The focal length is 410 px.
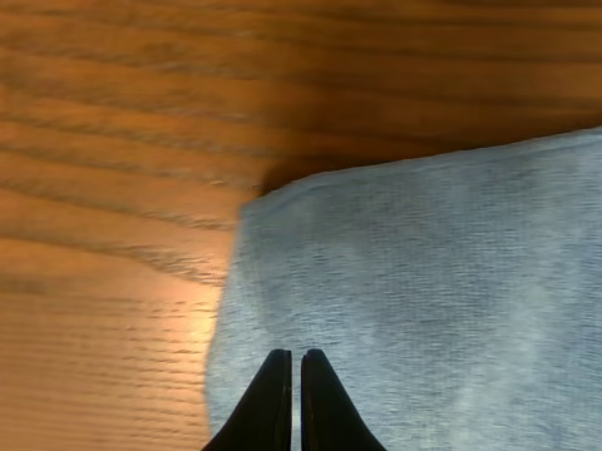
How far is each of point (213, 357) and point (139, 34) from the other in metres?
0.104

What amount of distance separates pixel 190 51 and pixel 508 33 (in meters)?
0.090

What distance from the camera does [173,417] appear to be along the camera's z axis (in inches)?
5.74

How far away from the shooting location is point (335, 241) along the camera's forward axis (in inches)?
5.01

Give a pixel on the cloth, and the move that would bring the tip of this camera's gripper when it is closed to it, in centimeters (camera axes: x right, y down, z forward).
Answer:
(479, 276), offset (5.7, -1.8, 3.1)

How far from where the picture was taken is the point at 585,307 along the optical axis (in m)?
0.125

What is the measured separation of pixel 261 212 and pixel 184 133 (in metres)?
0.033

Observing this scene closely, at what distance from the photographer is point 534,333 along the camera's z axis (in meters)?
0.128

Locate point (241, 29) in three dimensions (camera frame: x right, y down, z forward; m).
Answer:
(-0.017, -0.056, 0.116)

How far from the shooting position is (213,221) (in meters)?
0.129

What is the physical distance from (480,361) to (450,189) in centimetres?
5.7

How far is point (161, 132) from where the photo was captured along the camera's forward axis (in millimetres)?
124

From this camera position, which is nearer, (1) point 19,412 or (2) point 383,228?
(2) point 383,228

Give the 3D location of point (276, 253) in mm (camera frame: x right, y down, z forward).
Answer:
(-8, 9, 129)

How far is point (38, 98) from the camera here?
124mm

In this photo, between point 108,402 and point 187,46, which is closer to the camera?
point 187,46

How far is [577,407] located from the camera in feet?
0.431
